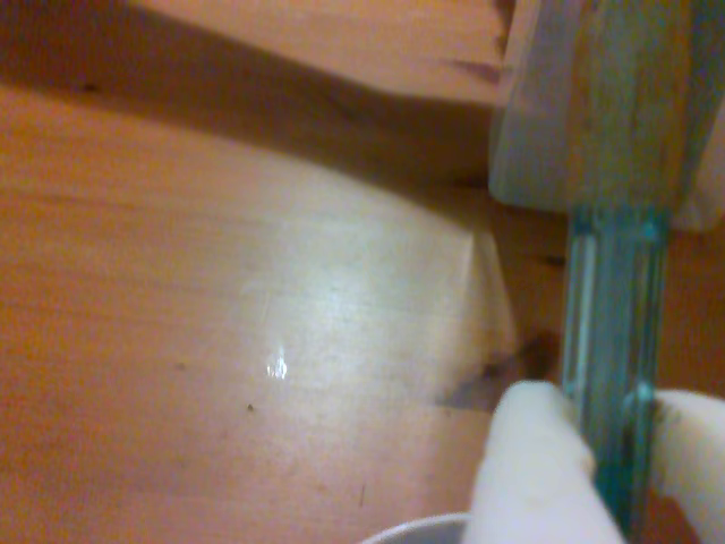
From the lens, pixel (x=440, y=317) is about 13cm away.
